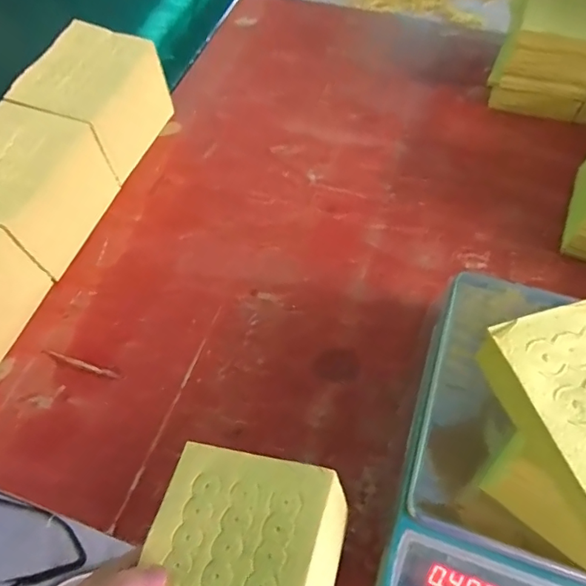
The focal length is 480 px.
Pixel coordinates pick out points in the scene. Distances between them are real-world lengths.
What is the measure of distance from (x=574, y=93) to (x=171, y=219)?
57.3 centimetres

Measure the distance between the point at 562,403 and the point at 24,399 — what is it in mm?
495

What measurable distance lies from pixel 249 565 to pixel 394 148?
0.577 m

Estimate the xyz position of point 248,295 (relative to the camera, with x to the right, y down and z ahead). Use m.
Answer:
(-0.053, 0.003, 0.571)

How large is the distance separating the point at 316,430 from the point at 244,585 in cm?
19.7

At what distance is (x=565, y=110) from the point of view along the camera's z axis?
2.292 feet

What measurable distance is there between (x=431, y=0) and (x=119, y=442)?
264.3 centimetres

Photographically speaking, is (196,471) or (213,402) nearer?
(196,471)

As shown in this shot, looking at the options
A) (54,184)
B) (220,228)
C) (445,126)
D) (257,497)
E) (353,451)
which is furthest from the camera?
(445,126)

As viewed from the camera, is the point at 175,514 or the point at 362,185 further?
the point at 362,185

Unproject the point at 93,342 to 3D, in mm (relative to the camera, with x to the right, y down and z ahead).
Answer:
(-228, 57, 547)

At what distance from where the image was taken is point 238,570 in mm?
302

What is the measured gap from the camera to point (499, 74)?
2.299 ft

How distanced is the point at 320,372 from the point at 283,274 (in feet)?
0.446

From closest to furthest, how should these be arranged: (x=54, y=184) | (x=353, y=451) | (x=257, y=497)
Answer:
(x=257, y=497), (x=353, y=451), (x=54, y=184)

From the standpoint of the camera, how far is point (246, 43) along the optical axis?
832 millimetres

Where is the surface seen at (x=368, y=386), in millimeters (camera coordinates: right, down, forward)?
(78, 98, 503)

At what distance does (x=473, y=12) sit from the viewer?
2.379 meters

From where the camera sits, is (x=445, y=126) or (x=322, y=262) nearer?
(x=322, y=262)

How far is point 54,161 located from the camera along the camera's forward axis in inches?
21.71

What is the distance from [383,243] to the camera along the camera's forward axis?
23.84 inches

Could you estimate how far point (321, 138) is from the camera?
28.07 inches

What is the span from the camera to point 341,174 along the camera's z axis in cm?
67.4
